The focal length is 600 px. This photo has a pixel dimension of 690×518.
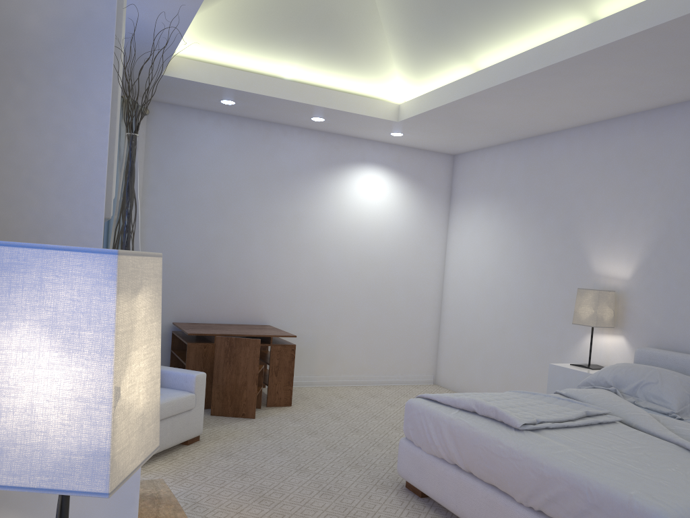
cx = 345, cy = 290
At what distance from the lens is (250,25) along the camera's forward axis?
4392mm

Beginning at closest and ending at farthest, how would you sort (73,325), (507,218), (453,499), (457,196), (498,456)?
(73,325), (498,456), (453,499), (507,218), (457,196)

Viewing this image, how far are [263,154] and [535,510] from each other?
13.5ft

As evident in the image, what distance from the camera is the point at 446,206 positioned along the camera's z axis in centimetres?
646

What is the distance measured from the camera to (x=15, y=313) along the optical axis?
2.51ft

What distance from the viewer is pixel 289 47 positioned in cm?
462

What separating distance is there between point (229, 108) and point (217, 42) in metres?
0.77

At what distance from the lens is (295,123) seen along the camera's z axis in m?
5.54

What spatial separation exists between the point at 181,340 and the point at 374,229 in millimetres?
2305

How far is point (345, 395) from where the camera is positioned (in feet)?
18.5

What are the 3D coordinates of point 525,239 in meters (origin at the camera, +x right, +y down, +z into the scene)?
(1.63, -0.46, 5.38)

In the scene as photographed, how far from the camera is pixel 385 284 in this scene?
6209 mm

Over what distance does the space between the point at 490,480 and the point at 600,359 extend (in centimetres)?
237

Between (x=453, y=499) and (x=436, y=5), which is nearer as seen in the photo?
(x=453, y=499)

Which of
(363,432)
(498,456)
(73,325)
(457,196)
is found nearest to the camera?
(73,325)

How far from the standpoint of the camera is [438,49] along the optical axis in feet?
14.6

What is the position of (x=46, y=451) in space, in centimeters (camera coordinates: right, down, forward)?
(-38, 21, 77)

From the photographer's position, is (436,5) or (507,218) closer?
(436,5)

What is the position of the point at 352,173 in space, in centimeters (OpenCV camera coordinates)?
(8, -118, 597)

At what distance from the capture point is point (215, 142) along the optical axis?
537 cm

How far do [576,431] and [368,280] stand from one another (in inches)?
139

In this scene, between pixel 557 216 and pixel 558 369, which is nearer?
pixel 558 369

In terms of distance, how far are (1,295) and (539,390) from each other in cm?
493
